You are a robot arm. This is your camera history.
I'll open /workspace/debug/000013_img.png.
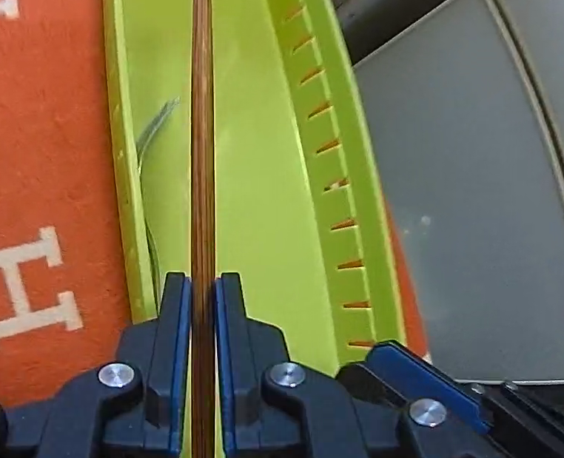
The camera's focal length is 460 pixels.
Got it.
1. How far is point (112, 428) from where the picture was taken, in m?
0.072
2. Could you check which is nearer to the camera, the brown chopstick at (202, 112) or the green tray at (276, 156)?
brown chopstick
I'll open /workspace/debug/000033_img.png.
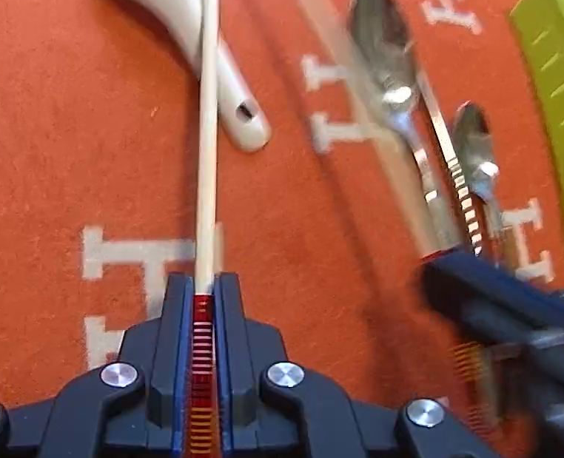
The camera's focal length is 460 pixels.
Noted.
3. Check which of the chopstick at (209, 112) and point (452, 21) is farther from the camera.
point (452, 21)
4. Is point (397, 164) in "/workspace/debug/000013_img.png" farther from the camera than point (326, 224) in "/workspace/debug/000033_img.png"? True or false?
True.
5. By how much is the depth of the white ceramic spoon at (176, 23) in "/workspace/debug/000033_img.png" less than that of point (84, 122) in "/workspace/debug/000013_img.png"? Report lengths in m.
0.034
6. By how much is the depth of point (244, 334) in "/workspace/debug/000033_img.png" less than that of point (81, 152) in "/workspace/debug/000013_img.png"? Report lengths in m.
0.091
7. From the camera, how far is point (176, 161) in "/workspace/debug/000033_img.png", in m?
0.155
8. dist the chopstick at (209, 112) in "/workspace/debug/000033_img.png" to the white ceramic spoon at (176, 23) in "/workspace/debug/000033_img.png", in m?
0.041
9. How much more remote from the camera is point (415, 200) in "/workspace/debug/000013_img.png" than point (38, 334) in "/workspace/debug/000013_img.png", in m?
0.524
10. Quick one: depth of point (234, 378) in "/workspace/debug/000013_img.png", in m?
0.084
